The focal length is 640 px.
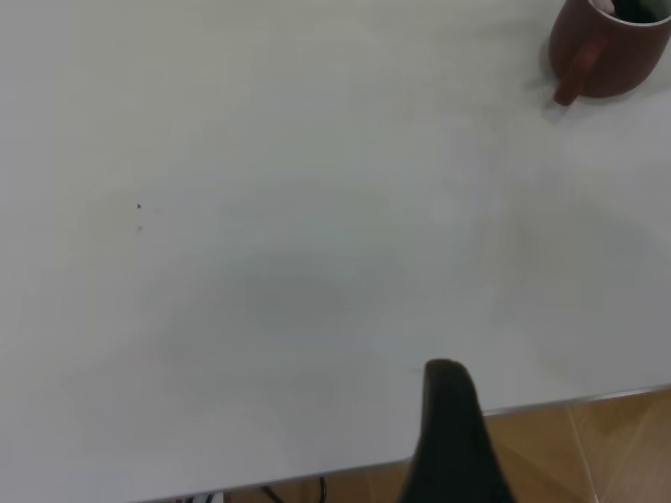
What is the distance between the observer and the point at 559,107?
581 mm

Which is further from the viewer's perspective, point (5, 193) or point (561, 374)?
point (5, 193)

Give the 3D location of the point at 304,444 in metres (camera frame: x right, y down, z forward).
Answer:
(-0.027, 0.133, 0.460)

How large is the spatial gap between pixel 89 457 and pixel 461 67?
45.3 centimetres

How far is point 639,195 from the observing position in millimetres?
544

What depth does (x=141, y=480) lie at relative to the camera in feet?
1.477

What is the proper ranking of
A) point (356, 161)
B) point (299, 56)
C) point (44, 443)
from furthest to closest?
1. point (299, 56)
2. point (356, 161)
3. point (44, 443)

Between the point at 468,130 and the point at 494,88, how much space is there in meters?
0.053

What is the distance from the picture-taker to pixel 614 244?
1.724ft

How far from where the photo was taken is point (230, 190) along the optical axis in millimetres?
545

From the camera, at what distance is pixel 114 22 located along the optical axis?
24.41 inches

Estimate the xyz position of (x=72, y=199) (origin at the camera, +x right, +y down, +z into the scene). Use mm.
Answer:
(-225, -50, 541)

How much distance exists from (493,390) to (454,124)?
9.40 inches

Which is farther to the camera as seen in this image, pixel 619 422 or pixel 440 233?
pixel 619 422

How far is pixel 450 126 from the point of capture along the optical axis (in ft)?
1.880

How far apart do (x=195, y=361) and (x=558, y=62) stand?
0.409m

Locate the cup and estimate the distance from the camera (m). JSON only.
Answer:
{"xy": [602, 51], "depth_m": 0.521}

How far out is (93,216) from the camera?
535 mm
